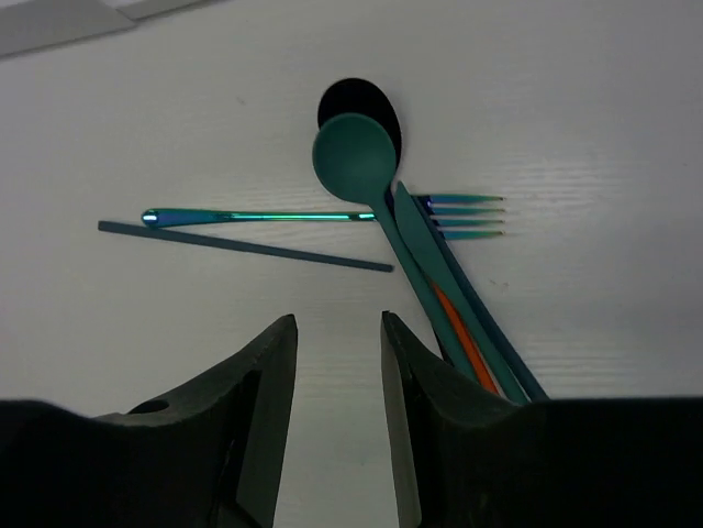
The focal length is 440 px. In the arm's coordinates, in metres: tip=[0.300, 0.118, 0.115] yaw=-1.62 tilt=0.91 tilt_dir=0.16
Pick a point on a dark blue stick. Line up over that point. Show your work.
Dark blue stick: at (243, 245)
Where the gripper would land: (386, 304)
Offset right in the picture: about -0.083 m
Offset up in the picture: about 0.033 m
Picture right, in the arm's axes = (cos(yaw), sin(yaw)) = (cos(-1.62), sin(-1.62)) = (-0.049, -0.999)
Picture up, in the arm's axes = (-sin(yaw), cos(yaw)) = (0.999, -0.049)
Move = offset right * picture right + offset up * picture up = -0.083 * (-0.049, -0.999) + 0.033 * (0.999, -0.049) = (0.037, 0.081) m
New position = tip + move = (0.300, 0.118) + (0.037, 0.081) = (0.337, 0.199) m
Length of the move = sqrt(0.037^2 + 0.081^2) = 0.089 m
Lined up before moving (within 0.02 m)? 0.089 >= 0.02, so no
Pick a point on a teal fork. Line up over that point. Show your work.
Teal fork: at (276, 216)
Where the gripper would land: (386, 304)
Offset right in the picture: about -0.062 m
Offset up in the picture: about 0.049 m
Picture right, in the arm's axes = (cos(yaw), sin(yaw)) = (cos(-1.62), sin(-1.62)) = (-0.049, -0.999)
Picture up, in the arm's axes = (-sin(yaw), cos(yaw)) = (0.999, -0.049)
Move = offset right * picture right + offset up * picture up = -0.062 * (-0.049, -0.999) + 0.049 * (0.999, -0.049) = (0.052, 0.060) m
New position = tip + move = (0.300, 0.118) + (0.052, 0.060) = (0.352, 0.178) m
Length of the move = sqrt(0.052^2 + 0.060^2) = 0.079 m
Lined up before moving (within 0.02 m)? 0.079 >= 0.02, so no
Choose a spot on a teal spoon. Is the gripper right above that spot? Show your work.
Teal spoon: at (354, 160)
Where the gripper would land: (386, 304)
Offset right in the picture: about -0.013 m
Offset up in the picture: about 0.074 m
Picture right, in the arm's axes = (cos(yaw), sin(yaw)) = (cos(-1.62), sin(-1.62)) = (-0.049, -0.999)
Picture up, in the arm's axes = (-sin(yaw), cos(yaw)) = (0.999, -0.049)
Move = offset right * picture right + offset up * picture up = -0.013 * (-0.049, -0.999) + 0.074 * (0.999, -0.049) = (0.075, 0.009) m
New position = tip + move = (0.300, 0.118) + (0.075, 0.009) = (0.375, 0.127) m
Length of the move = sqrt(0.075^2 + 0.009^2) = 0.076 m
Lined up (within 0.02 m)? 0.076 >= 0.02, so no
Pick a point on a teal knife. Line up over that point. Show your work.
Teal knife: at (439, 276)
Where the gripper would land: (386, 304)
Offset right in the picture: about 0.028 m
Offset up in the picture: about 0.014 m
Picture right, in the arm's axes = (cos(yaw), sin(yaw)) = (cos(-1.62), sin(-1.62)) = (-0.049, -0.999)
Picture up, in the arm's axes = (-sin(yaw), cos(yaw)) = (0.999, -0.049)
Move = offset right * picture right + offset up * picture up = 0.028 * (-0.049, -0.999) + 0.014 * (0.999, -0.049) = (0.013, -0.029) m
New position = tip + move = (0.300, 0.118) + (0.013, -0.029) = (0.313, 0.089) m
Length of the move = sqrt(0.013^2 + (-0.029)^2) = 0.032 m
Lined up before moving (within 0.02 m)? 0.032 >= 0.02, so no
